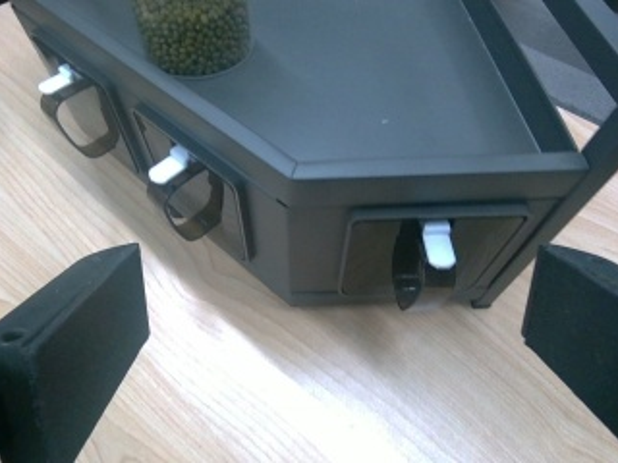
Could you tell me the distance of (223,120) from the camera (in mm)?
184

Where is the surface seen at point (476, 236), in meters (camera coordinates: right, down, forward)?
(0.081, 0.002, 0.205)

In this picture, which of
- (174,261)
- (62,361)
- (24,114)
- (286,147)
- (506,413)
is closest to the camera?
(62,361)

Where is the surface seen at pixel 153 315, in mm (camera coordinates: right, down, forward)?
(-103, 56, 275)

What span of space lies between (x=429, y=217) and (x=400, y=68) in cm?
9.9

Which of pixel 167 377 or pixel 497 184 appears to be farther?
pixel 167 377

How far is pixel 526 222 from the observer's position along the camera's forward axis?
0.196 metres

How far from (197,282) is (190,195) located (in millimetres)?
72

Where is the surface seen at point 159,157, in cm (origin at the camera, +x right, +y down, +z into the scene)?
(-9.2, -4.6, 25.5)

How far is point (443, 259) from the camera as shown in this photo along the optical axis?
0.620 ft

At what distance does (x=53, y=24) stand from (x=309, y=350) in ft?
0.818

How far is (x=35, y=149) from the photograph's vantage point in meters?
0.356

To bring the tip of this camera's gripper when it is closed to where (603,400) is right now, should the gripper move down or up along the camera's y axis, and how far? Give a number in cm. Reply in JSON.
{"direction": "down", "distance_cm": 2.4}

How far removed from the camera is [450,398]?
25.2 cm

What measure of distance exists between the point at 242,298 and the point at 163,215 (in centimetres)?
8.6

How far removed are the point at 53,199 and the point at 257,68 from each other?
208 millimetres

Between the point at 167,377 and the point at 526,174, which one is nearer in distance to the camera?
the point at 526,174

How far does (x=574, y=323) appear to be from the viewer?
0.271 ft

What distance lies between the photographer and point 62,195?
12.97 inches

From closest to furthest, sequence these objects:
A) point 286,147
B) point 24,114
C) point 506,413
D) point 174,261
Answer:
point 286,147 < point 506,413 < point 174,261 < point 24,114

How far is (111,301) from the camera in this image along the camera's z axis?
0.078 m

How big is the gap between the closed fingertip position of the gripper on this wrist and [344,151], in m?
0.102

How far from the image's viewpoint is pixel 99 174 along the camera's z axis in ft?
1.119

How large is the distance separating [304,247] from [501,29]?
0.168 m

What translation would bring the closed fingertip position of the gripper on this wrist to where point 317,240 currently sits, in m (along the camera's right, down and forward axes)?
(-0.002, -0.002, 0.095)

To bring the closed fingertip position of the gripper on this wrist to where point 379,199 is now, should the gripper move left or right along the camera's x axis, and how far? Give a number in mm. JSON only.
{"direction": "right", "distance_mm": 24}

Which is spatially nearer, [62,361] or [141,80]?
[62,361]
